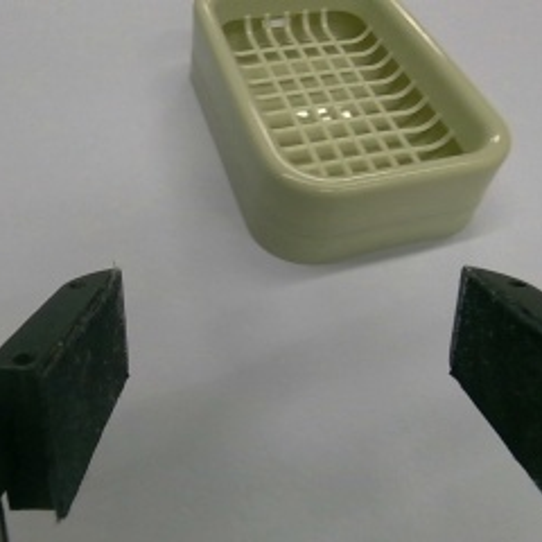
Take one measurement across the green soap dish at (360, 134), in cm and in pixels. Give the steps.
True size: about 10.0 cm
Edges: (213, 130), (506, 130)
Size in the image = 506 - 213 = 293 px
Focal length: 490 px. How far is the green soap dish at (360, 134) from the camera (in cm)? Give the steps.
Depth = focal length * true size / size in the image = 490 * 10.0 / 293 = 16.7 cm
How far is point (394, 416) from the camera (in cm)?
13.4
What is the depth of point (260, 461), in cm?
12.6
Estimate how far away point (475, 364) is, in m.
0.093
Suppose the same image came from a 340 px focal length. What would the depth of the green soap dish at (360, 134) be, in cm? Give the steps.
Depth = focal length * true size / size in the image = 340 * 10.0 / 293 = 11.6 cm
